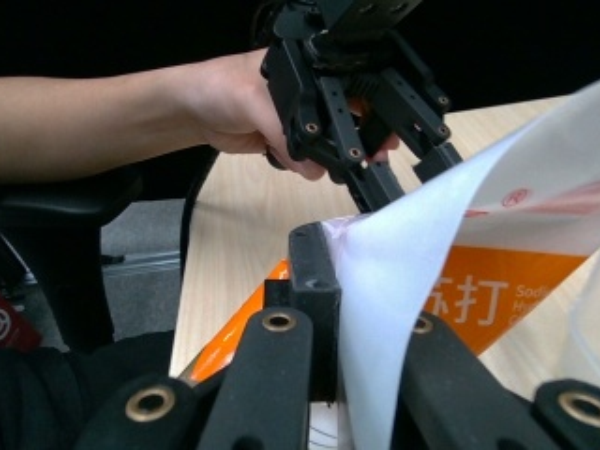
**Let me know the depth of the surface at <340, 315>. Measure in inches. Answer in JSON.**
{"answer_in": 3.2}

**Give me the range from the camera to the surface at <475, 289>. Measure in inches. Answer in JSON.**
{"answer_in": 5.1}

**How far is the surface at <156, 306> from me, looking through this camera in inches? Answer in JSON.**
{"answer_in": 47.6}

